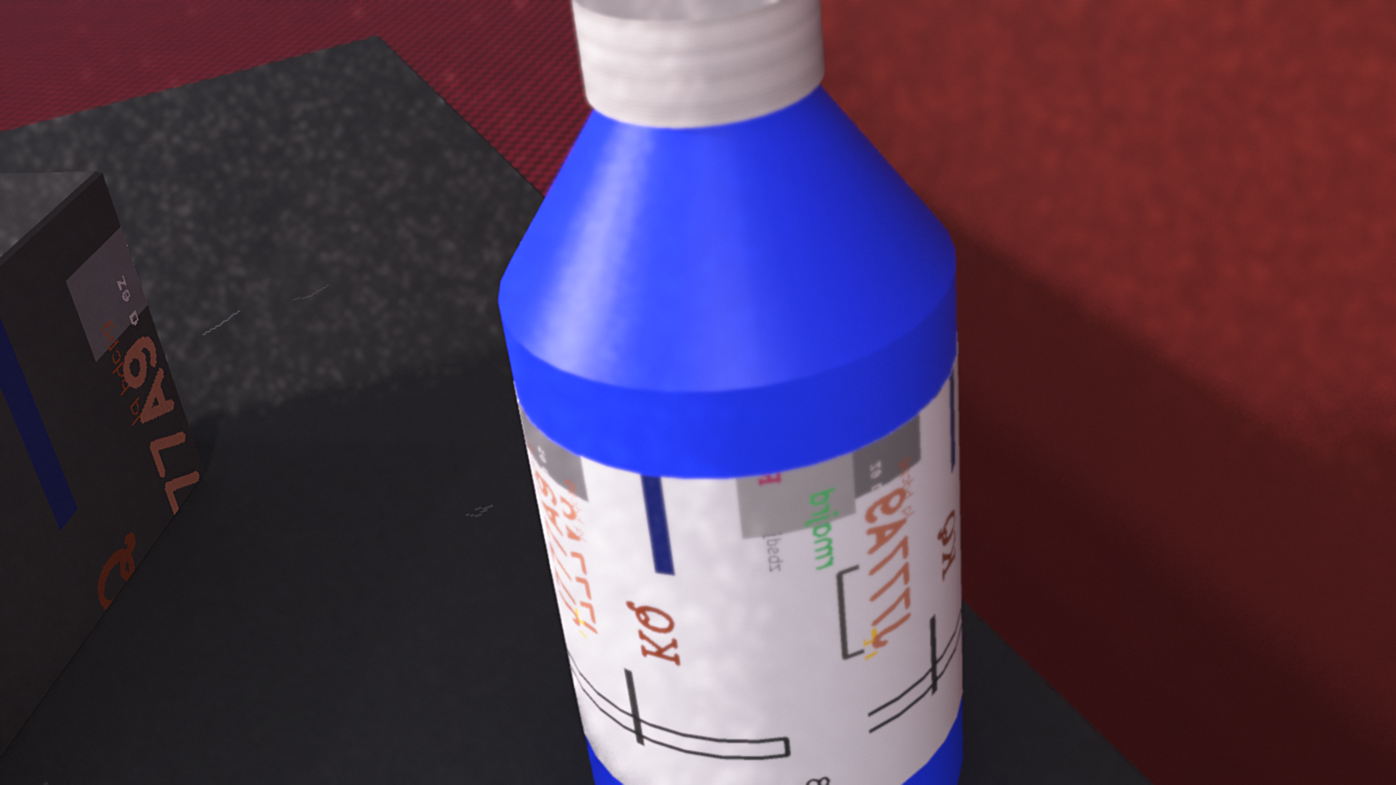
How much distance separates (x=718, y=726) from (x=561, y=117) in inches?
108.90

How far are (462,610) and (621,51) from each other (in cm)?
14.6

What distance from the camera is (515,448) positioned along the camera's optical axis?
339 millimetres

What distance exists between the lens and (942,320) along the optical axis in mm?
198

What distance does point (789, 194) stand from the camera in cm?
18.6

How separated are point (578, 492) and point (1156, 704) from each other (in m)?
0.425

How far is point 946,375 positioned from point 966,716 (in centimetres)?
8.0

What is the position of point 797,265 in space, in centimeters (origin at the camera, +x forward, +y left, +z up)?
(18.5, -1.2, 1.5)

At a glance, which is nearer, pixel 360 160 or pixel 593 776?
pixel 593 776

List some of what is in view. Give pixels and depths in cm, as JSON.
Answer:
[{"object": "bottle", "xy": [742, 414], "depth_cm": 18.6}]

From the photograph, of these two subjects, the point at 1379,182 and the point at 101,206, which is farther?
the point at 1379,182

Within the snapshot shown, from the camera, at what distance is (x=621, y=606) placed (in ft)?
0.687

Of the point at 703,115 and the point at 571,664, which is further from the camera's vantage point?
the point at 571,664

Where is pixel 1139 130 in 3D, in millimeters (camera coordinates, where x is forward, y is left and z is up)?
(473, -134, 80)

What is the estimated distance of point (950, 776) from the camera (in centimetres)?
24.3

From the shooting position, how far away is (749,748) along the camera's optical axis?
8.51 inches

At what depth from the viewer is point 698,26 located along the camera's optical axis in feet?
0.576

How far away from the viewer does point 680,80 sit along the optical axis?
179 mm
